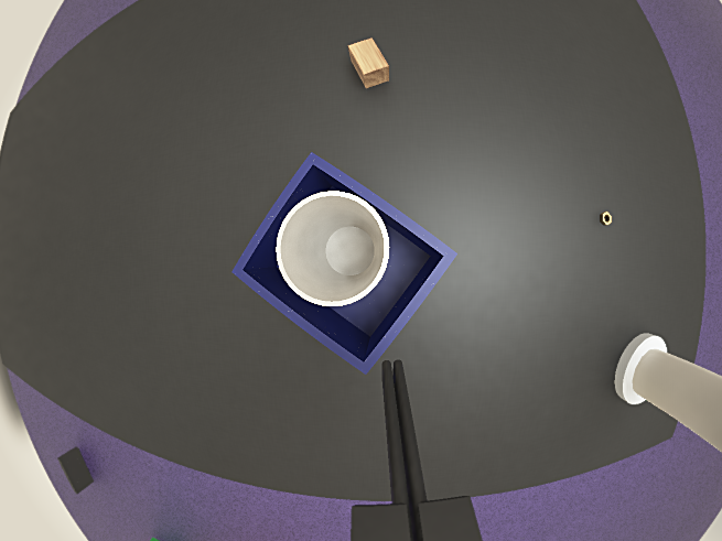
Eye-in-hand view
Which sits in front relative to the camera, the nut at [602, 218] or pixel [95, 170]?
(a) pixel [95, 170]
(b) the nut at [602, 218]
b
Is the distance from the camera to pixel [194, 87] smaller than the distance from the camera to the block at [369, 63]?
(a) No
(b) Yes
a
What's the 3D distance the bin at [367, 312] to the nut at [602, 218]?
(a) 10.6 inches
(b) 16.3 inches
(c) 25.1 inches
a
I'd like the distance from the camera to pixel [162, 190].
(a) 7.4 inches
(b) 11.5 inches
b
please estimate depth for the cup at [332, 248]
(a) 5.5 inches
(b) 38.6 inches
(c) 10.5 inches
(d) 20.2 inches
c
